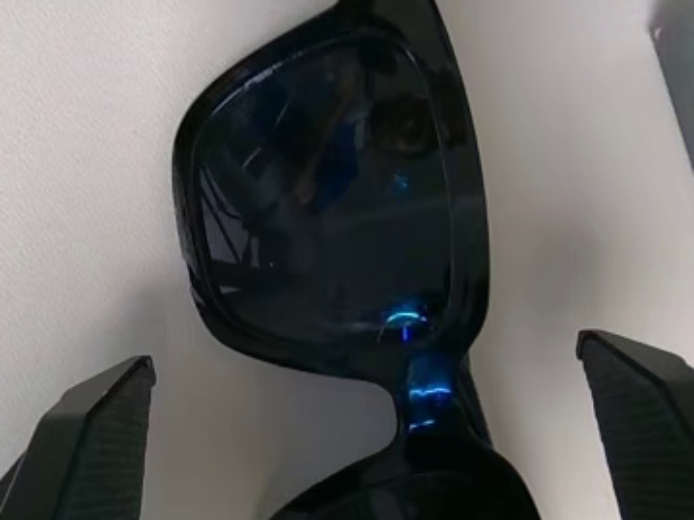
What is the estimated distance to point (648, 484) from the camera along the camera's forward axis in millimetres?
95

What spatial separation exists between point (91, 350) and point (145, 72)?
54 millimetres

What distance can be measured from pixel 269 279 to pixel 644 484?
0.219 feet

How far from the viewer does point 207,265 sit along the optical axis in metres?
0.133

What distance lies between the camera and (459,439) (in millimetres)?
124

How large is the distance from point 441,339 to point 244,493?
4.7 cm

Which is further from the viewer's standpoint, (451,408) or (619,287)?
(619,287)

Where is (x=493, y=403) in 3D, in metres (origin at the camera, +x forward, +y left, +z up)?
(0.146, -0.028, -0.028)

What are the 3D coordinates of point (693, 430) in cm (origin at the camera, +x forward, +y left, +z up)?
(8.7, -4.0, -2.0)

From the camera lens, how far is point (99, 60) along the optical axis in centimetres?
14.5

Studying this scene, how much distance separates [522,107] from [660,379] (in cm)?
7.6

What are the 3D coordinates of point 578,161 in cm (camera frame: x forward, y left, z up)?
(15.7, -4.6, 1.9)

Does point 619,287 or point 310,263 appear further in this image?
point 619,287

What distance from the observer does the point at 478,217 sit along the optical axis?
0.128 m

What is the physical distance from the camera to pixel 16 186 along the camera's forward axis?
0.454 feet

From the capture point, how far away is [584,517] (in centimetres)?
14.5

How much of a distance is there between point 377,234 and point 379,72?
29mm

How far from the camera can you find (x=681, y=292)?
15.6cm

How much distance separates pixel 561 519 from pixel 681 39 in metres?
0.097

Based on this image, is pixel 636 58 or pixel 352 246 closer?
pixel 352 246

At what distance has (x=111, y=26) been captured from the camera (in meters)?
0.146
